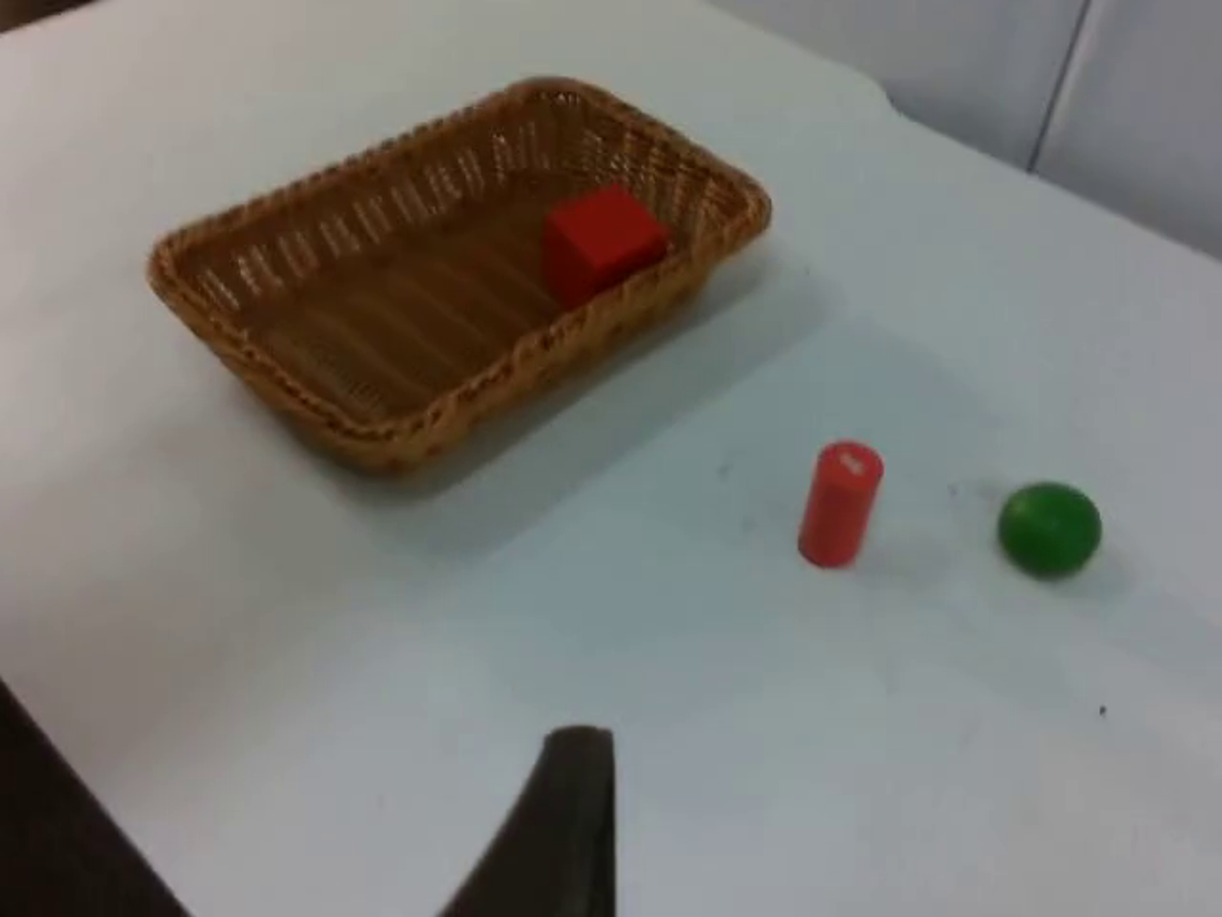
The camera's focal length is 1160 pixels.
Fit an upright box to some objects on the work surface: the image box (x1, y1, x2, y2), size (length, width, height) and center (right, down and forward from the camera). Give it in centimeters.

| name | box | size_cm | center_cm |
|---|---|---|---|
| red cylinder | [798, 441, 884, 567] | [2.7, 2.3, 6.0] | [10.2, 2.5, 52.3] |
| green ball | [999, 481, 1102, 579] | [4.1, 3.2, 3.7] | [19.6, 3.8, 53.1] |

